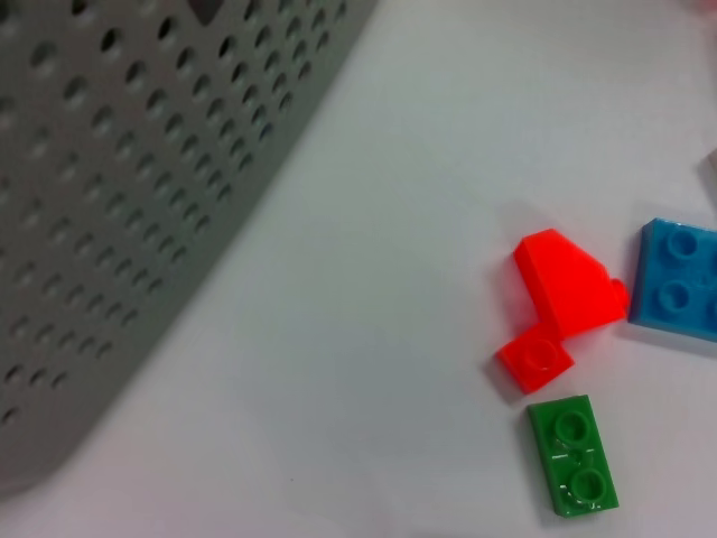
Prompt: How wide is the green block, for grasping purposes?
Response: roughly 1.7 cm

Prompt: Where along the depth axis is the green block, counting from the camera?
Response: Around 19.1 cm.

